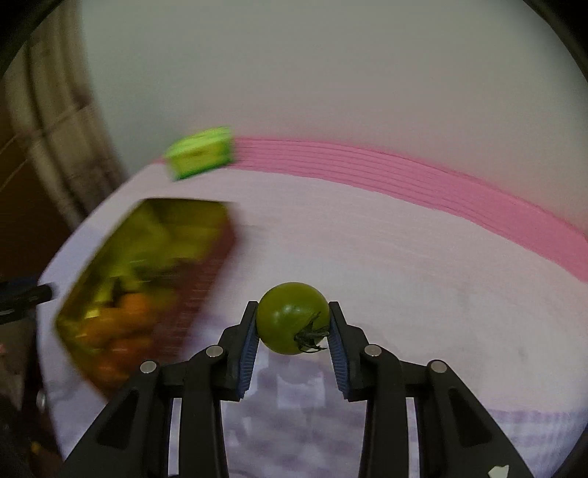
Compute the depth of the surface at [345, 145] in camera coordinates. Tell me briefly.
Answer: Estimated at 0.412 meters.
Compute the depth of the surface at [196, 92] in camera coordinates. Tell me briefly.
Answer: Estimated at 0.450 meters.
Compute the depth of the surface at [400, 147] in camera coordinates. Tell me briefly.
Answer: Estimated at 0.367 meters.
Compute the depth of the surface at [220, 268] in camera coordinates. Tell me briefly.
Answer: Estimated at 0.229 meters.
